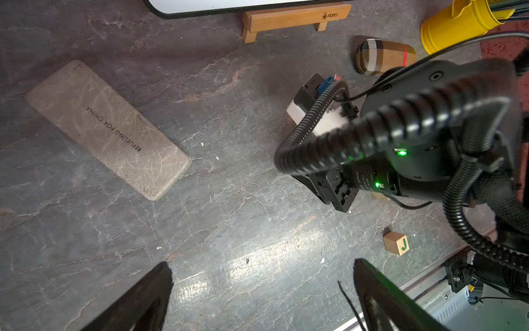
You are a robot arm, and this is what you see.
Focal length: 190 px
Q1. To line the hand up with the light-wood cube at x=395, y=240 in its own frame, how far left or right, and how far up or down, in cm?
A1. 26.6 cm to the right and 20.6 cm down

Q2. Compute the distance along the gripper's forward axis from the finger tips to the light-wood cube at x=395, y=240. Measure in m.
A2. 0.203 m

